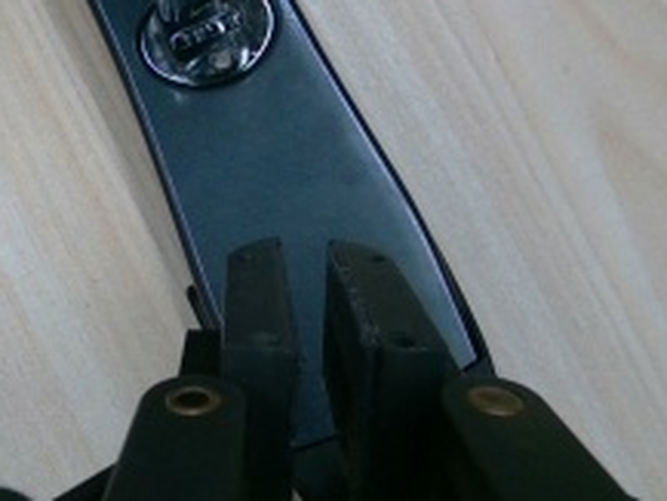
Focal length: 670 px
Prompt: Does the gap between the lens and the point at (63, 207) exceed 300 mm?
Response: No

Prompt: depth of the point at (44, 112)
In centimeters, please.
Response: 14.2 cm

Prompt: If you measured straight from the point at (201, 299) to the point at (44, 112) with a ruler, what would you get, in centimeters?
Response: 5.7 cm

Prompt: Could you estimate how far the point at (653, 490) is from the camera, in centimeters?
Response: 15.3 cm

